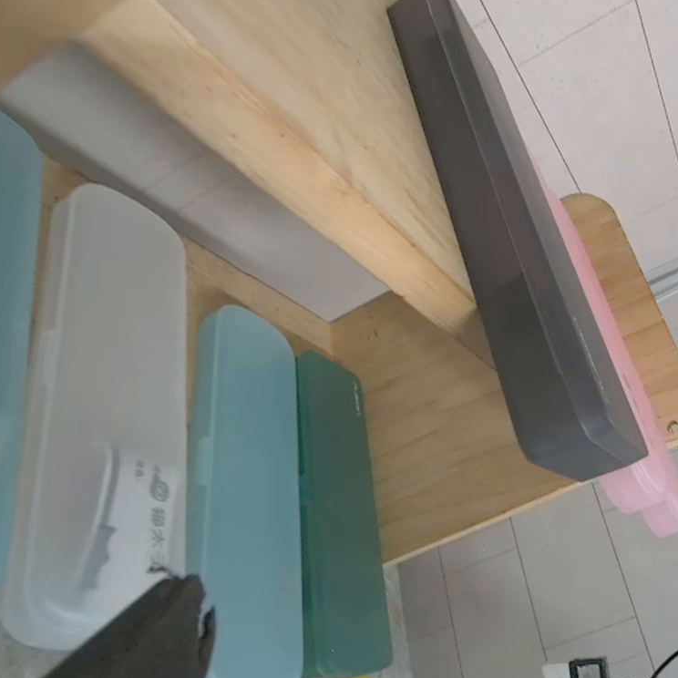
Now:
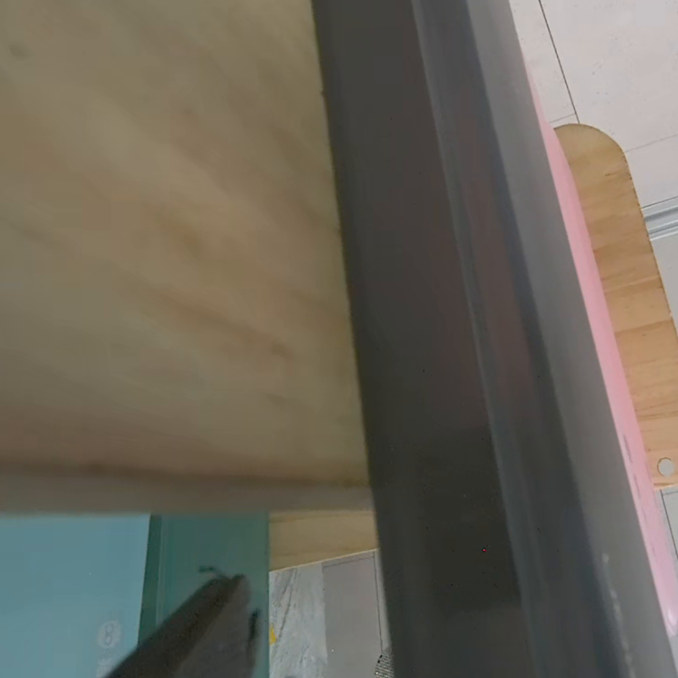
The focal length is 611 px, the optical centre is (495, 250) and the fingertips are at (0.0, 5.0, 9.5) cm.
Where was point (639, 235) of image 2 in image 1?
[634, 268]
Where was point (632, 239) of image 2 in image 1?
[629, 269]
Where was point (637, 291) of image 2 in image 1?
[636, 304]
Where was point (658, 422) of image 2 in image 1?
[663, 395]
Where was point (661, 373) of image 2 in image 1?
[661, 359]
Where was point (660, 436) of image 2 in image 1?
[665, 405]
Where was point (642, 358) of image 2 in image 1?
[646, 351]
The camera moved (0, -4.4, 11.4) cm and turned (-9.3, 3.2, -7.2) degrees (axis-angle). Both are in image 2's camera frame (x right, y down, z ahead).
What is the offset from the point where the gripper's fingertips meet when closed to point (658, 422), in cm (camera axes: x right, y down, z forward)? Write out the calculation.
In image 1: (663, 395)
Lens distortion: small
With the camera's turn undone = (663, 395) rotated by (9.3, -3.2, 7.2) degrees = (610, 309)
Shift in y = 309 - 422 = -113 px
Pixels from centre = 309 - 250 = 59 px
Depth = (focal length * move down - pixels from centre * move ahead) / shift = (611 * (-4.4) - 59 * 11.4) / (-113) = (-2688.4 - 672.6) / (-113) = -3361 / (-113) = 29.7 cm
Right of the camera ~ 7.9 cm
Down from the camera ~ 7.8 cm
Offset = (right, down, depth) - fingertips = (7.9, 7.8, 29.7) - (0.0, 5.0, 9.5) = (7.9, 2.8, 20.2) cm
Is that point where the fingertips would close? no
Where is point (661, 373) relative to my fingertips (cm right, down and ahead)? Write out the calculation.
In image 1: (661, 359)
Lens distortion: small
With the camera's turn undone = (661, 359) rotated by (9.3, -3.2, 7.2) degrees = (614, 275)
Shift in y = 275 - 373 = -98 px
Pixels from centre = 275 - 250 = 25 px
Depth = (focal length * move down - pixels from centre * move ahead) / shift = (611 * (-4.4) - 25 * 11.4) / (-98) = (-2688.4 - 285) / (-98) = -2973.4 / (-98) = 30.3 cm
Right of the camera ~ 8.3 cm
Down from the camera ~ 5.7 cm
Offset = (right, down, depth) - fingertips = (8.3, 5.7, 30.3) - (0.0, 5.0, 9.5) = (8.3, 0.7, 20.8) cm
Is that point where the fingertips would close? no
